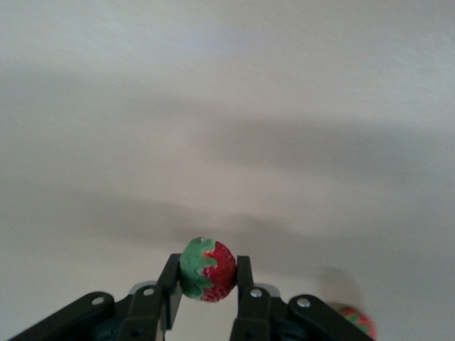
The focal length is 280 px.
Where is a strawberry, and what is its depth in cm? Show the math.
Position in the image: (207, 262)
Endpoints: (207, 239), (207, 301)
Apparent span = 301 - 239 = 62 px
Physical span: about 3.0 cm
Distance = focal length * physical span / apparent span = 280 * 3.0 / 62 = 13.5 cm
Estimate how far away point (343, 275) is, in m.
0.21
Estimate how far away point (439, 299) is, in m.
0.22
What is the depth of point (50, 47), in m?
0.17
